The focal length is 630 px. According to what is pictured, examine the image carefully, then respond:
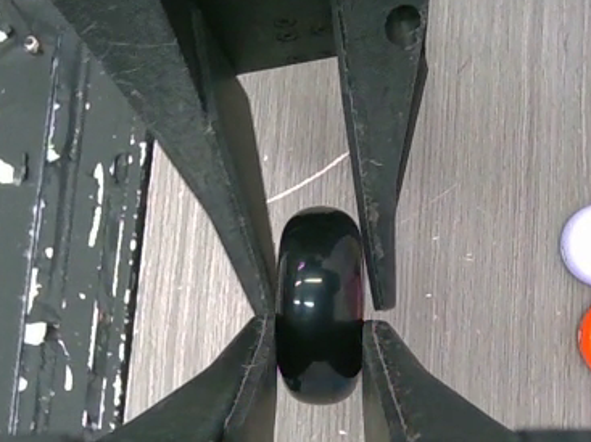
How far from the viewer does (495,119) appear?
0.38 meters

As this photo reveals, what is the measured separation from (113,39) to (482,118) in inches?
11.62

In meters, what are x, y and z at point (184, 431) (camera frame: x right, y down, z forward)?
(-0.014, 0.027, 0.079)

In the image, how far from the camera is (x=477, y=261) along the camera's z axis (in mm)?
371

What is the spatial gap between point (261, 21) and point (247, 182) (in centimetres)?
4.3

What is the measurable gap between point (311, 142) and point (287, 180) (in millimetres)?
28

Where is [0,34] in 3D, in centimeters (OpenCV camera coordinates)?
(-18.0, -11.4, 40.1)

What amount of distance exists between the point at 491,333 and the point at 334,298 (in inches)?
10.00

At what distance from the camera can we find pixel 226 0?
0.16m

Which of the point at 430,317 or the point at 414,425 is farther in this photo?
the point at 430,317

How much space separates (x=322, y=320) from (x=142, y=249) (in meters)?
0.26

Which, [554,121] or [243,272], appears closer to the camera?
[243,272]

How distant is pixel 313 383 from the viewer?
0.14 meters

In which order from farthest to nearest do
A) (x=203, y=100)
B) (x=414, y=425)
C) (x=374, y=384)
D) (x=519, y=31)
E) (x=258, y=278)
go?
(x=519, y=31) → (x=258, y=278) → (x=203, y=100) → (x=374, y=384) → (x=414, y=425)

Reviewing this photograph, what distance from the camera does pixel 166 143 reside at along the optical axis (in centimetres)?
14.8

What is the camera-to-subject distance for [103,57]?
133 mm

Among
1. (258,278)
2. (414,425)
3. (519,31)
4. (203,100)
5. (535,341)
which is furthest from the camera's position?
(519,31)

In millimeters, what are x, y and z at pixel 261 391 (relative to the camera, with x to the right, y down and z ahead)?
(-6, 30, 110)

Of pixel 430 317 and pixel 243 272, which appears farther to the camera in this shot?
pixel 430 317

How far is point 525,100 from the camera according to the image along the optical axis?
0.38 m

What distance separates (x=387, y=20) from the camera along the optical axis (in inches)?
5.17

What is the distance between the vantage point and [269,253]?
0.560ft

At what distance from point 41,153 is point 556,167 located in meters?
0.31
